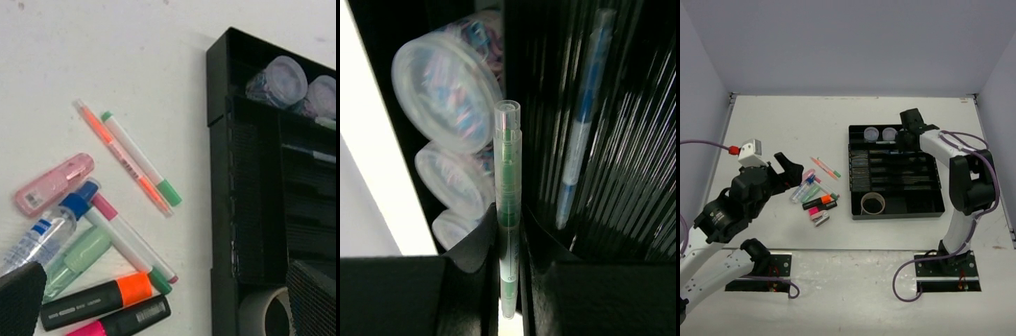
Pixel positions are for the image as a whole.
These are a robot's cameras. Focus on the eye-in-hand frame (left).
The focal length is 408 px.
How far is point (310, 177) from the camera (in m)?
0.550
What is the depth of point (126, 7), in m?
0.470
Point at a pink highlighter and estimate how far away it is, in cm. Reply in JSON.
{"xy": [116, 329], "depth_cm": 37.1}
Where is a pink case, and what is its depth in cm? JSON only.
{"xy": [54, 184], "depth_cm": 37.4}
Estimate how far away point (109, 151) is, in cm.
42.1
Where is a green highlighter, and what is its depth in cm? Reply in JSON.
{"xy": [77, 261], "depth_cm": 37.2}
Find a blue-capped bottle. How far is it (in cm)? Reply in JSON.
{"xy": [46, 237], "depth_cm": 34.6}
